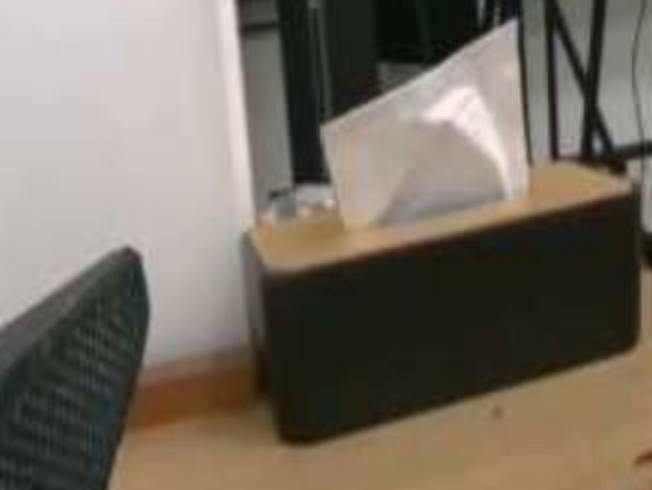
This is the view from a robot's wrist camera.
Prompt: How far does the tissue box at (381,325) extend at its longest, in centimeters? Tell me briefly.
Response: The true length of the tissue box at (381,325), not its pixel size, is 22.9 centimeters.

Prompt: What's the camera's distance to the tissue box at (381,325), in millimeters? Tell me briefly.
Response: The z-distance from the camera to the tissue box at (381,325) is 534 millimeters.

